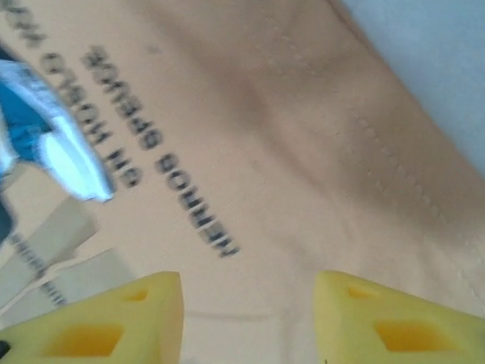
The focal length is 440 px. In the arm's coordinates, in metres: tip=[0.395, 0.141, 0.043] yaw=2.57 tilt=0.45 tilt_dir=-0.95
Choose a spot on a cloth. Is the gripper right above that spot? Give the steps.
Cloth: pixel (270, 156)
Spot straight below the gripper: (294, 222)
Gap right in the image ≈ -0.007 m
Gap up in the image ≈ 0.019 m
Image right, in the arm's axes = (cos(yaw), sin(yaw)) = (cos(2.57), sin(2.57)) = (-0.841, 0.541)
Image up, in the arm's axes = (-sin(yaw), cos(yaw)) = (-0.541, -0.841)
Move = gap right × image right + gap up × image up = -0.007 × (-0.841, 0.541) + 0.019 × (-0.541, -0.841) = (-0.004, -0.020) m
Goal = tip + move = (0.395, 0.141) + (-0.004, -0.020) = (0.391, 0.121) m
Distance to move = √((-0.004)² + (-0.020)²) = 0.02040 m
Lined up (within 0.02 m)? 0.02040 ≥ 0.02, so no
